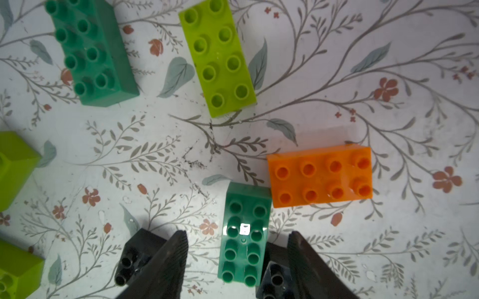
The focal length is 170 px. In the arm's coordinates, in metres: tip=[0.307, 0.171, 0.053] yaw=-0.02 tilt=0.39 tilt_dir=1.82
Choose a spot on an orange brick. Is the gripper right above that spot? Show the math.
Orange brick: pixel (320, 176)
Spot straight below the gripper: (241, 223)
Error right in the picture ≈ 0.050 m
Error up in the picture ≈ 0.031 m
Picture right, in the arm's axes = (cos(yaw), sin(yaw)) = (cos(-0.02), sin(-0.02)) = (1.000, -0.020)
Picture up, in the arm's axes = (-sin(yaw), cos(yaw)) = (0.020, 1.000)
Move = error right × picture right + error up × picture up = 0.050 × (1.000, -0.020) + 0.031 × (0.020, 1.000) = (0.051, 0.030) m
Target = tip + move = (0.307, 0.171) + (0.051, 0.030) = (0.358, 0.201) m
Length of the move = √(0.051² + 0.030²) = 0.059 m
Lined up (within 0.02 m)? 0.059 ≥ 0.02, so no
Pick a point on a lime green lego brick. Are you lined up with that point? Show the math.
Lime green lego brick: pixel (207, 21)
Spot straight below the gripper: (241, 223)
Error right in the picture ≈ -0.021 m
Error up in the picture ≈ 0.121 m
Picture right, in the arm's axes = (cos(yaw), sin(yaw)) = (cos(-0.02), sin(-0.02)) = (1.000, -0.020)
Picture up, in the arm's axes = (-sin(yaw), cos(yaw)) = (0.020, 1.000)
Move = error right × picture right + error up × picture up = -0.021 × (1.000, -0.020) + 0.121 × (0.020, 1.000) = (-0.019, 0.121) m
Target = tip + move = (0.307, 0.171) + (-0.019, 0.121) = (0.288, 0.292) m
Length of the move = √((-0.019)² + 0.121²) = 0.122 m
Lined up (within 0.02 m)? 0.122 ≥ 0.02, so no
